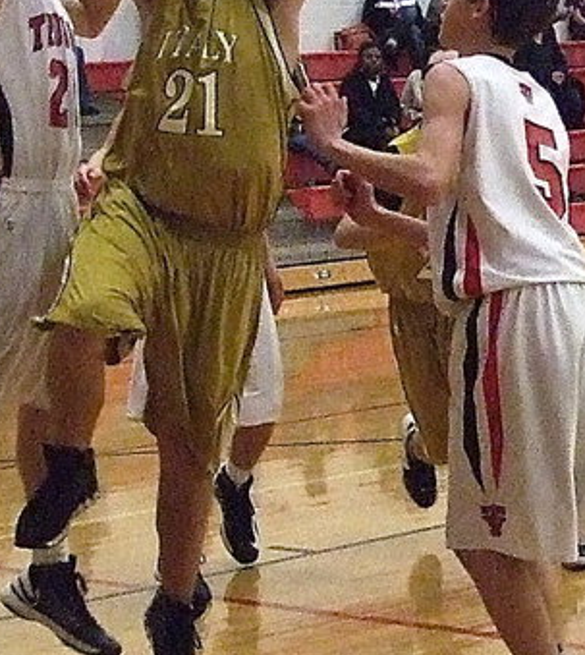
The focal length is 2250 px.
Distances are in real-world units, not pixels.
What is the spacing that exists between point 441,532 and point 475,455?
2715 mm

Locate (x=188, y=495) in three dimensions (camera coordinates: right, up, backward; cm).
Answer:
(-23, -36, -491)

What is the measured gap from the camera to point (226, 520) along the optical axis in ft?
21.8

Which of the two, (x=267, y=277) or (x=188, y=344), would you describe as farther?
(x=267, y=277)

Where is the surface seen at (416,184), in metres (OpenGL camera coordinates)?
(0.23, 0.27, -4.24)

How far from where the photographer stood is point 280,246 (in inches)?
635

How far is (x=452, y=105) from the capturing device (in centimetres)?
441

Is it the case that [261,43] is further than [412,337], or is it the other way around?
[412,337]

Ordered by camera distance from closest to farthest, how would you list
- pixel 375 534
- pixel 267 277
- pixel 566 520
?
1. pixel 566 520
2. pixel 267 277
3. pixel 375 534

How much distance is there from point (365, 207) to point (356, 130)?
470 inches

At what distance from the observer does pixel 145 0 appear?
4749 mm

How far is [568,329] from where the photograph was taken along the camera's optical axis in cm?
440

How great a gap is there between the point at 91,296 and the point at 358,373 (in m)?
6.75

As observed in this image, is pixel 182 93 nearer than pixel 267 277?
Yes

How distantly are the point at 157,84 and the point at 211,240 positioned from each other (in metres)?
0.35

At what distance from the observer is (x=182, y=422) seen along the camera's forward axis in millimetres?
4825

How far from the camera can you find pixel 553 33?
19091 millimetres

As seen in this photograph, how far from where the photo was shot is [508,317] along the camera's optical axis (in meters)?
4.40

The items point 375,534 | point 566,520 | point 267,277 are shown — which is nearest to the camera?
point 566,520

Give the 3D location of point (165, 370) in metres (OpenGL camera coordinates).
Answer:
(-0.27, -0.09, -4.77)

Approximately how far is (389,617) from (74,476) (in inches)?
58.2

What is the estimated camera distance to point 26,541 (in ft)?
15.6

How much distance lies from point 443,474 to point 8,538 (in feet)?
6.06
